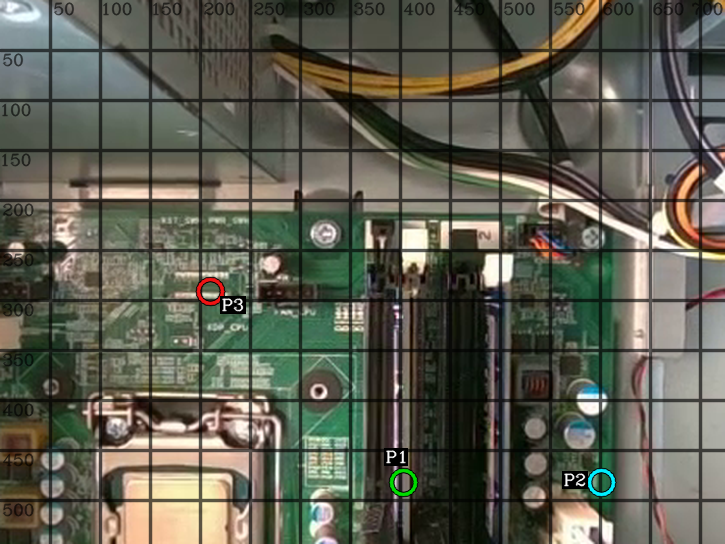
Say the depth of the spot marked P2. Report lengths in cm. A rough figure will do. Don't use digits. eighteen centimetres
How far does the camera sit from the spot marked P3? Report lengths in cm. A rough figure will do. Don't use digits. nineteen centimetres
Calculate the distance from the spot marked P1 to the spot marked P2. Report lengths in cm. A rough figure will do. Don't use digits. six centimetres
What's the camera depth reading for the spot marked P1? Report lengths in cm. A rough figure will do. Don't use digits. sixteen centimetres
